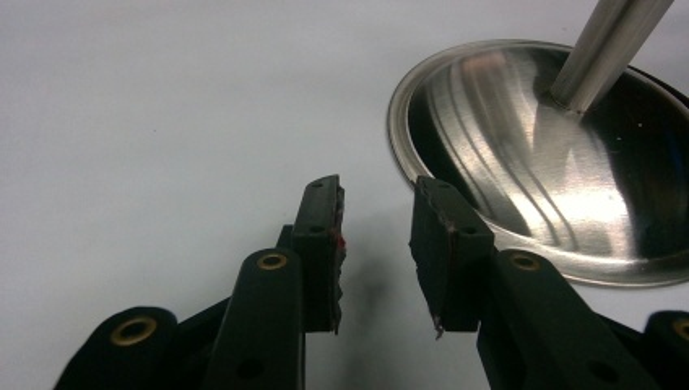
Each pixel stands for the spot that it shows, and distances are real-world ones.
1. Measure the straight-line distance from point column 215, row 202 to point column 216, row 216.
0.007 metres
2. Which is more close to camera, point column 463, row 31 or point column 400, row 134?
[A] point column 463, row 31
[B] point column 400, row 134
B
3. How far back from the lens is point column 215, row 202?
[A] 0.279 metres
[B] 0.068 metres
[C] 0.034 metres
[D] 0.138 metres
D
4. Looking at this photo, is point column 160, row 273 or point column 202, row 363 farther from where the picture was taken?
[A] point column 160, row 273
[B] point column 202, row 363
A
